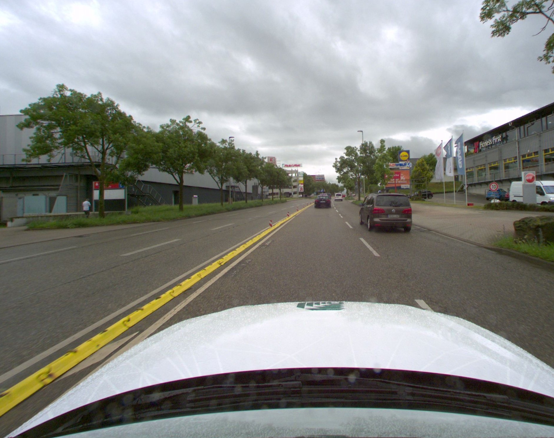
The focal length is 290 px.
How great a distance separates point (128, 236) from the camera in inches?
549

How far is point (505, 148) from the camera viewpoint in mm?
38254

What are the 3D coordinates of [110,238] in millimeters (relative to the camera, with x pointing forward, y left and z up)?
(13211, 6784, -747)

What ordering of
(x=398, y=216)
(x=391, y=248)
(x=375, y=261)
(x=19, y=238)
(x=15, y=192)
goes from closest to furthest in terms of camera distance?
(x=375, y=261)
(x=391, y=248)
(x=398, y=216)
(x=19, y=238)
(x=15, y=192)

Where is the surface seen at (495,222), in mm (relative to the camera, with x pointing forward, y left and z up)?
(11208, -9420, -173)

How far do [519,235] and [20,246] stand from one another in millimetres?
17438

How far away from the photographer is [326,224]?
14.2 meters

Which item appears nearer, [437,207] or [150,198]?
[437,207]

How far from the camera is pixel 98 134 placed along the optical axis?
1838cm

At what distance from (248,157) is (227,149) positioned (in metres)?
10.2

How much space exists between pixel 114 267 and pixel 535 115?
46968 mm

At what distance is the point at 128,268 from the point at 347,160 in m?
38.8

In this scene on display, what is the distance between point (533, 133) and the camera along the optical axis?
33012mm

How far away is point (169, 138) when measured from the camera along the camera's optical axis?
27.6 m

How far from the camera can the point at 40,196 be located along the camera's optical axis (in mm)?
33084

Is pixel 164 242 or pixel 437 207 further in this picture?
pixel 437 207

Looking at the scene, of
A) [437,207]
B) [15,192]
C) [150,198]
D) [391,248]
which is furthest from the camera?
[150,198]

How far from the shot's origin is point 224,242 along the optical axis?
9.87m

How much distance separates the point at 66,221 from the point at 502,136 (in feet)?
173

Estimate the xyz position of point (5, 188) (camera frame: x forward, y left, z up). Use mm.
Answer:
(34100, 27881, 3347)

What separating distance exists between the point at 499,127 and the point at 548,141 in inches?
452

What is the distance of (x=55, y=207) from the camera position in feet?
103
